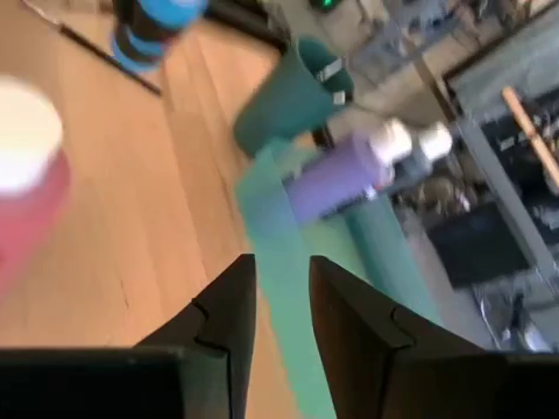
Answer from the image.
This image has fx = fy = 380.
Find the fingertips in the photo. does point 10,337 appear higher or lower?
Lower.

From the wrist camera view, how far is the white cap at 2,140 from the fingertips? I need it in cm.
8.8 centimetres.

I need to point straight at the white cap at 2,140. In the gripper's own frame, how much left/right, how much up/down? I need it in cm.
Left: 7.9 centimetres; up: 3.6 centimetres.

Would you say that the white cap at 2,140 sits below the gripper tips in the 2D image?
No.

